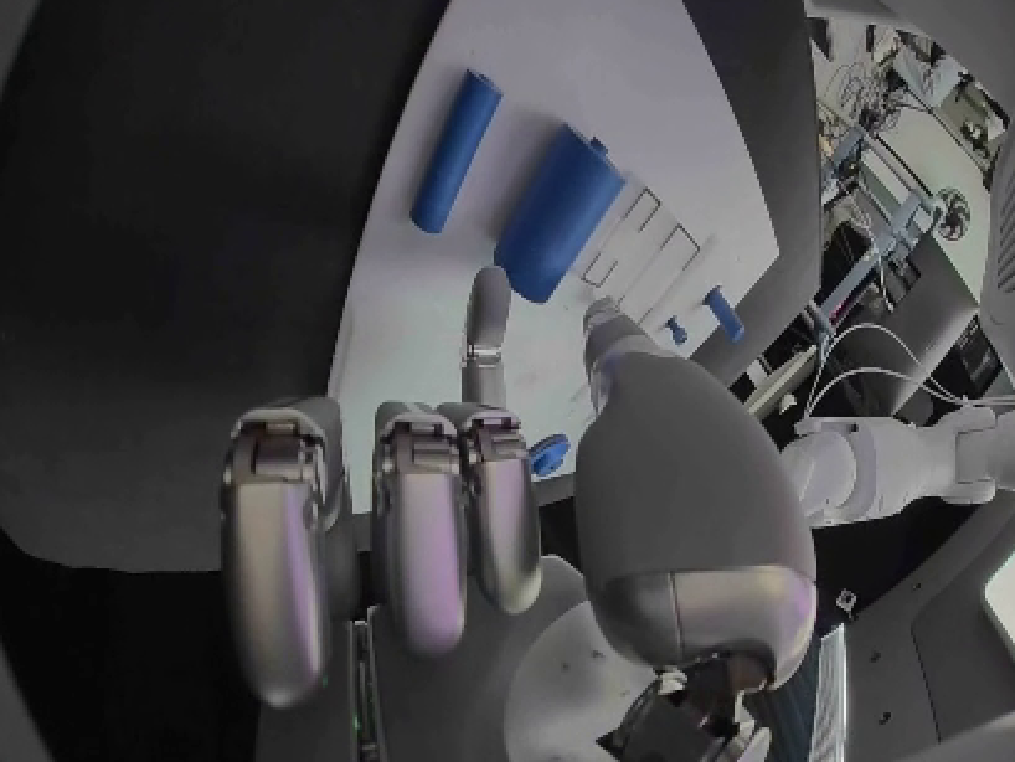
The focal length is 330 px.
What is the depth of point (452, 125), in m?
0.099
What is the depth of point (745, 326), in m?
0.439
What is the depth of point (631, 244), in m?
0.181
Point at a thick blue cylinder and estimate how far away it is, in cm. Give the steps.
Position in the image: (477, 98)
Edge pixels: (422, 229), (485, 81)
Size in pixels = √((485 - 422)² + (229 - 81)²) = 161 px
Actual size ≈ 4.9 cm
Depth = focal length · actual size / size in pixels = 330 · 4.9 / 161 = 10.0 cm
